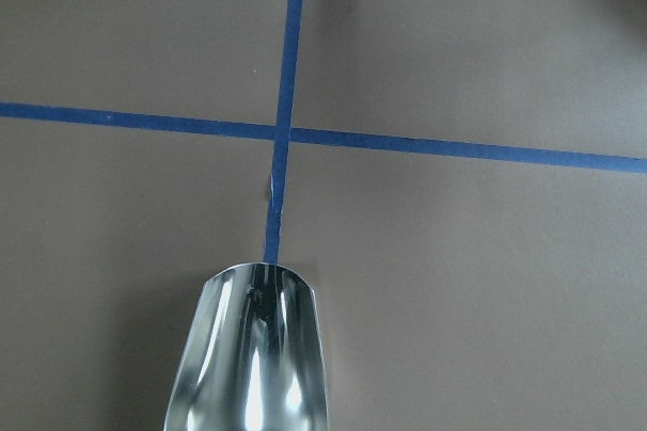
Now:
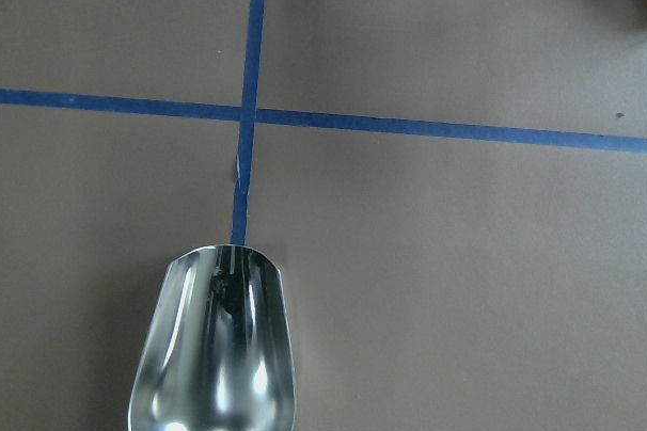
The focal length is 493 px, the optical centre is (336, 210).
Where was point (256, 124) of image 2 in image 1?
[291, 143]
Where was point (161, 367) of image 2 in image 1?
[196, 384]
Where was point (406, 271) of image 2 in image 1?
[437, 292]
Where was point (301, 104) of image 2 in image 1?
[335, 123]
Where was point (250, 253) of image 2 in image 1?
[283, 271]
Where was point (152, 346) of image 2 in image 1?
[187, 363]
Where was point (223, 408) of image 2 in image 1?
[256, 425]
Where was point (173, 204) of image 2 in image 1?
[207, 221]
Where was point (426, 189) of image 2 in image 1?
[459, 210]
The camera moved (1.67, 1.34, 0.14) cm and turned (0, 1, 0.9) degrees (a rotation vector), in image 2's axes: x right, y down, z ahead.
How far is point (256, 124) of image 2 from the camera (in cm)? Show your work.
Match in image 1: (291, 143)
Lens distortion: small
With the camera's turn undone = (291, 143) rotated by (0, -1, -0.9) degrees = (281, 144)
Parallax in x = 281 - 256 = 25 px
Pixels from centre = 281 - 336 = -55 px
Depth = (focal length * move right - pixels from centre * move ahead) / parallax = (493 * 1.67 - (-55) * 0.14) / 25 = (823.31 - (-7.7)) / 25 = 831.01 / 25 = 33.2 cm
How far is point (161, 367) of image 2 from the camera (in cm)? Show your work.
Match in image 1: (196, 384)
Lens distortion: small
With the camera's turn undone = (196, 384) rotated by (0, -1, -0.9) degrees = (189, 387)
Parallax in x = 189 - 161 = 28 px
Pixels from centre = 189 - 336 = -147 px
Depth = (focal length * move right - pixels from centre * move ahead) / parallax = (493 * 1.67 - (-147) * 0.14) / 28 = (823.31 - (-20.58)) / 28 = 843.89 / 28 = 30.1 cm
